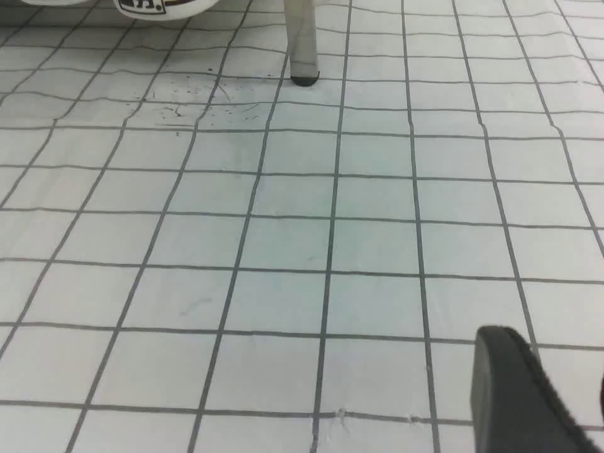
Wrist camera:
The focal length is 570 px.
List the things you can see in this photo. tiled floor, metal leg, rounded white objects, dark gripper part
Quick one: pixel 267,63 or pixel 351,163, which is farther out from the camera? pixel 267,63
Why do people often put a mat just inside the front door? It catches dirt and water from shoes before they get onto the floor.
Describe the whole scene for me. The view looks down across a pale tiled floor with dark grout lines. A metal leg with a dark foot stands near the top, beside rounded white objects that are cut off by the edge. A dark part, likely the gripper, shows in the lower right corner.
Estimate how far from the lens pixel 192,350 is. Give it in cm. roughly 26.4 centimeters
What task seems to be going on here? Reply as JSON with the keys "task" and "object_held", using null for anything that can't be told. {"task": null, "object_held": null}
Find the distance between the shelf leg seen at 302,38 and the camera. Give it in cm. roughly 41.0 centimeters
